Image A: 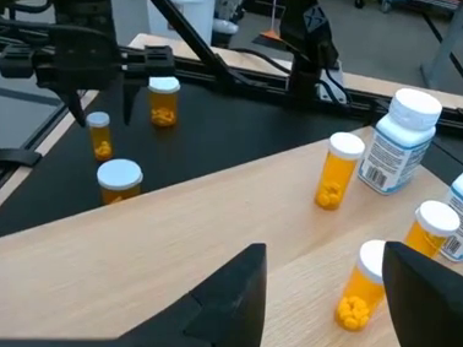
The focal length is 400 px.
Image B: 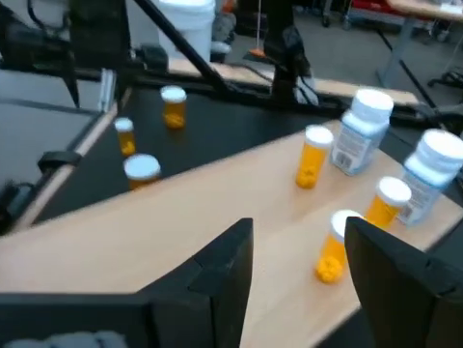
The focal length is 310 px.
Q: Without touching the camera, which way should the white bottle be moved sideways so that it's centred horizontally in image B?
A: left
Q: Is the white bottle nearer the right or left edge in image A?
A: right
